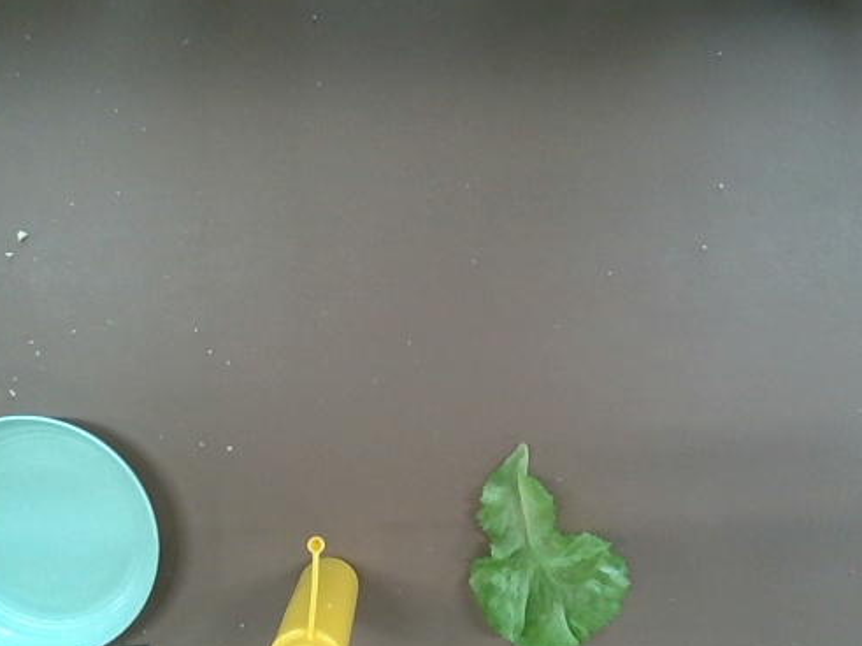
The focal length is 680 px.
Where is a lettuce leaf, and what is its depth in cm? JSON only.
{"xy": [545, 566], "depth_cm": 53.5}
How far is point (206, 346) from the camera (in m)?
0.528
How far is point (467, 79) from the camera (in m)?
0.498
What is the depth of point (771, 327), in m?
0.517
